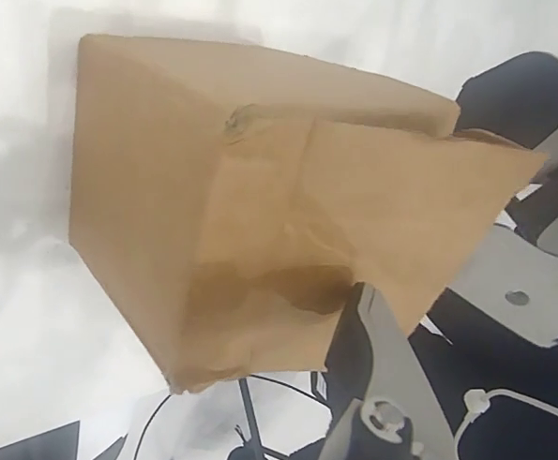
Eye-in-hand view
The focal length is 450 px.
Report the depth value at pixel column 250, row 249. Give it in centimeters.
10.6 centimeters

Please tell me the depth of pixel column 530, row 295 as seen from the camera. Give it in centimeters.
14.5 centimeters

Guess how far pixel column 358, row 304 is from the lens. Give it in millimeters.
118 millimeters

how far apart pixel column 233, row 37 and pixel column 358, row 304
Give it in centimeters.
11.2 centimeters

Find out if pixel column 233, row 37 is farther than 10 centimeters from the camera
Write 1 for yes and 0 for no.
1

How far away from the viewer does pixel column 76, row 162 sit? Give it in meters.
0.144 meters

